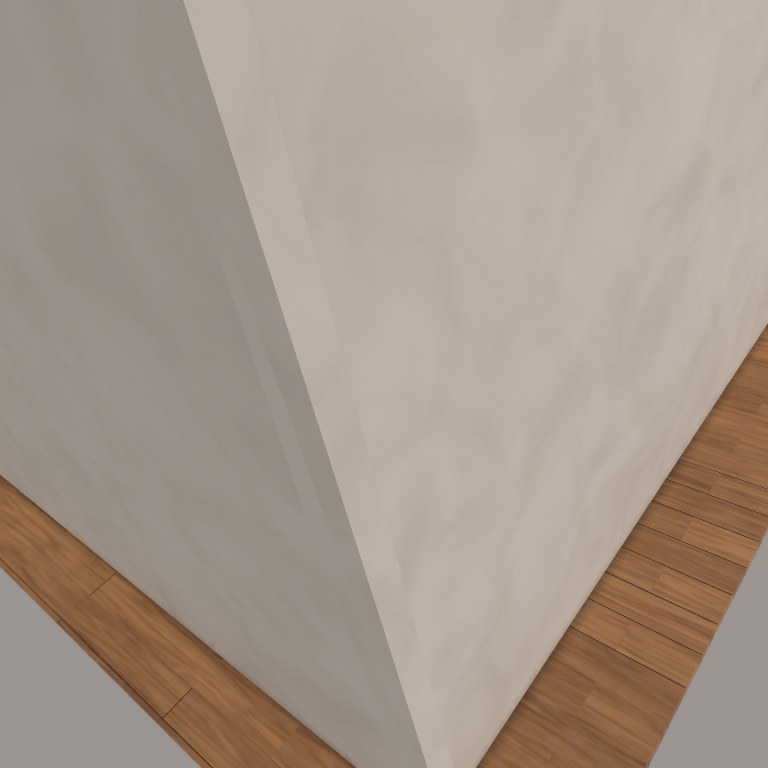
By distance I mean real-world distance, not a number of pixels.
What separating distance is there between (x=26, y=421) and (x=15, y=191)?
4.718 ft

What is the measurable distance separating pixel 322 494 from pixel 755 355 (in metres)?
3.05

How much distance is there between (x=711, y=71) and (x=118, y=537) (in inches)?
100.36

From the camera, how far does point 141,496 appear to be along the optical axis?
2.07 m

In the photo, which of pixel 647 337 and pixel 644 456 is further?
pixel 644 456

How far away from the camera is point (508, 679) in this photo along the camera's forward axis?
2.25 meters

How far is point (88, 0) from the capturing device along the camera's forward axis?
2.721 feet

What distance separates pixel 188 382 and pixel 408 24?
0.72m

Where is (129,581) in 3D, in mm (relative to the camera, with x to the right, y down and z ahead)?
(-1120, 869, 3119)

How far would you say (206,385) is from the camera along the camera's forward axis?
50.03 inches

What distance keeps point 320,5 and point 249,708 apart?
2349mm

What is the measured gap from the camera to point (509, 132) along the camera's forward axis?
4.493ft

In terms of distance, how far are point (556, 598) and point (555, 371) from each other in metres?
0.93

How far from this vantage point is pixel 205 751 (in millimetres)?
2451

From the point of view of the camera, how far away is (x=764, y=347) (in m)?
3.57

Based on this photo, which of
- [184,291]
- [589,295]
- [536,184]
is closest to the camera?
[184,291]

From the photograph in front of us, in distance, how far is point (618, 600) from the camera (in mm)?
2616

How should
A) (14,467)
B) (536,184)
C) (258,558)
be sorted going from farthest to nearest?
(14,467)
(258,558)
(536,184)

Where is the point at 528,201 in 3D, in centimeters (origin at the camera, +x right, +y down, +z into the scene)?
(30.6, -38.6, 149.8)

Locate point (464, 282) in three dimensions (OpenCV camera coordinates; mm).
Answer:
(159, -200, 1399)

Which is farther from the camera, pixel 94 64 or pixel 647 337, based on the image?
pixel 647 337

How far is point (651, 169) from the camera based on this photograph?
76.84 inches
